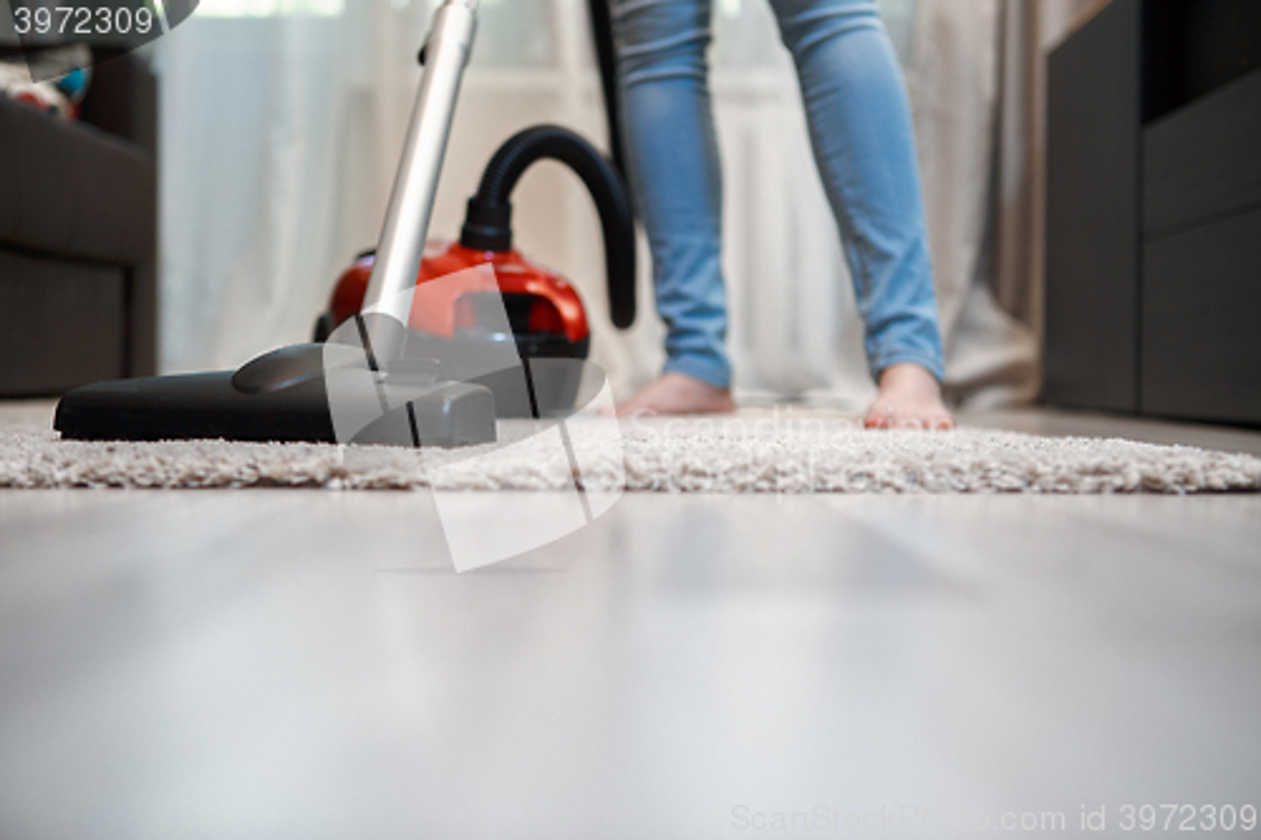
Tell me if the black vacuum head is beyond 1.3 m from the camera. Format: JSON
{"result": false}

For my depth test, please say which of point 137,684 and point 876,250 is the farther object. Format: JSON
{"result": "point 876,250"}

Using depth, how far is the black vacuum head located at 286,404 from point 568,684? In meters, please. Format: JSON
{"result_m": 0.385}

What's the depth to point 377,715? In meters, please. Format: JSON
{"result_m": 0.503}

